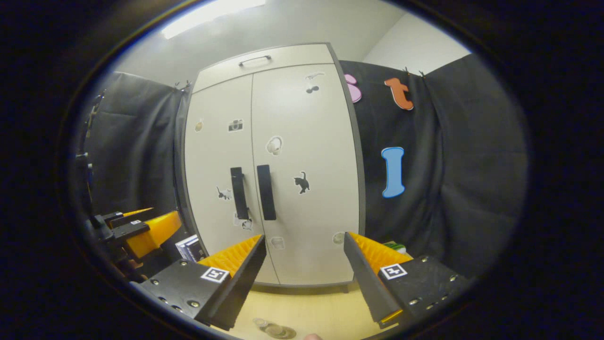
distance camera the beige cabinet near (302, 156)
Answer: 13.8 inches
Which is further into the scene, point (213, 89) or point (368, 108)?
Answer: Point (368, 108)
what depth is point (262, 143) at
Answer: 13.9 inches
